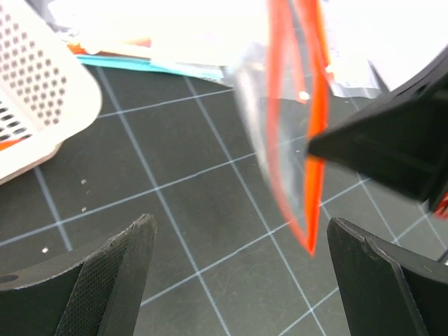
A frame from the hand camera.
How far is the white slotted basket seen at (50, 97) in front of your fingers, counting only the direction they point? No need to be exact.

164 mm

How far do I need to slide sideways to line up with the white slotted basket? No need to be exact.

Left 180 mm

